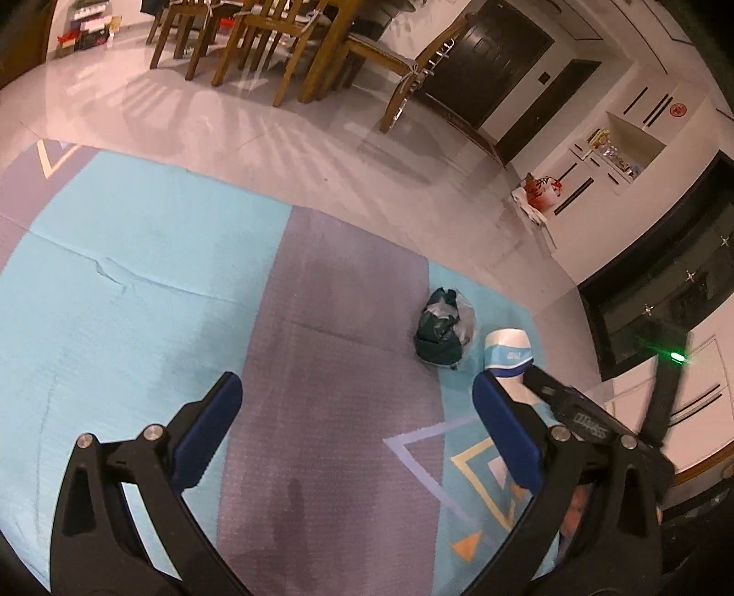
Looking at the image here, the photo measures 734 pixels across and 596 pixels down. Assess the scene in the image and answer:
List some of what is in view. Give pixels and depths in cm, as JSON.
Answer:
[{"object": "turquoise foam floor mat", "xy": [137, 284], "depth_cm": 14.8}]

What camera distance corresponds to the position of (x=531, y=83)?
2.581 meters

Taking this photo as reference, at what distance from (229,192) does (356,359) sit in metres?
0.182

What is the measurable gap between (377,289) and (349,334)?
5.8 centimetres

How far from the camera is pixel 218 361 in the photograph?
0.156 m

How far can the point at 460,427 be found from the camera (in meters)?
0.220

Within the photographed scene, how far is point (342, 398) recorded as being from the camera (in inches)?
7.30

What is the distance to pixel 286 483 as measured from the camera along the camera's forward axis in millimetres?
137

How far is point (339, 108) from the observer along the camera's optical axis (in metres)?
1.345

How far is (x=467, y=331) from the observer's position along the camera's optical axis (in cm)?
23.5

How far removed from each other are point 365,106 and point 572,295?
200.1 cm

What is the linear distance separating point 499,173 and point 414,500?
2.963 metres

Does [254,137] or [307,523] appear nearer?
[307,523]

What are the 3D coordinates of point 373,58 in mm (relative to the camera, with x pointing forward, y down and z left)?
(1032, -1174, -89)

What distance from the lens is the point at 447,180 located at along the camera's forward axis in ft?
4.676

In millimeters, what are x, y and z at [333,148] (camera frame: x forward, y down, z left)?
(1025, -587, 89)

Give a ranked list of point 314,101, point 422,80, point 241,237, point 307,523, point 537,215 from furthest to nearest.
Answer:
point 422,80 > point 537,215 > point 314,101 > point 241,237 > point 307,523

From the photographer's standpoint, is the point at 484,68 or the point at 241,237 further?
the point at 484,68
